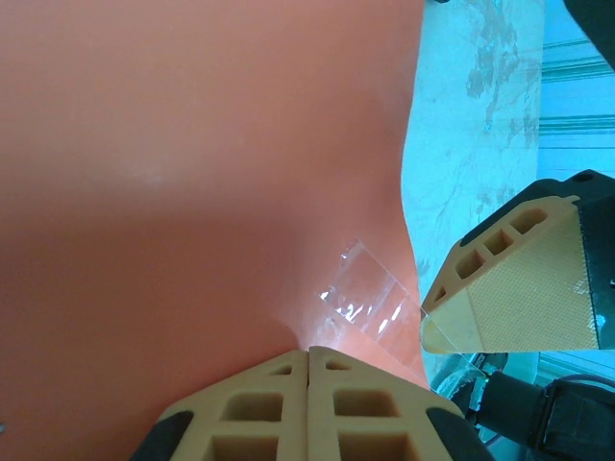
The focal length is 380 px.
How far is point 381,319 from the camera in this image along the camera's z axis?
11.2cm

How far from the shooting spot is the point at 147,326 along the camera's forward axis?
0.06 metres

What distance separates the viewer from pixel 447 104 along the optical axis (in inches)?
11.09

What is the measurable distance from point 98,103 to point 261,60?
3.3 centimetres

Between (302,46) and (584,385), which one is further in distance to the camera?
(584,385)

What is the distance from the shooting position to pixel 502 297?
0.403 ft

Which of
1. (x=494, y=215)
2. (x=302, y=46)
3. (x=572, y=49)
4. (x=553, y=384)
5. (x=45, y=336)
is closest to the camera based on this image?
(x=45, y=336)

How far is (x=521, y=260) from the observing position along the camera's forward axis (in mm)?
117

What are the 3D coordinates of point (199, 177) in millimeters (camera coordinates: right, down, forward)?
(-19, -9, 68)

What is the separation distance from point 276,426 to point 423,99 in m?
0.24

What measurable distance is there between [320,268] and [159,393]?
43 millimetres

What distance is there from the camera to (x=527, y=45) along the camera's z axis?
15.56 inches

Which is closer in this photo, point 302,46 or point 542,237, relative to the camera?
point 302,46

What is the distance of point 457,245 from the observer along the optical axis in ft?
0.47

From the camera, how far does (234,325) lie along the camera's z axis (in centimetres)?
7.6

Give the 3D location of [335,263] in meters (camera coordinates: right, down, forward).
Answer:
(0.008, 0.009, 0.094)
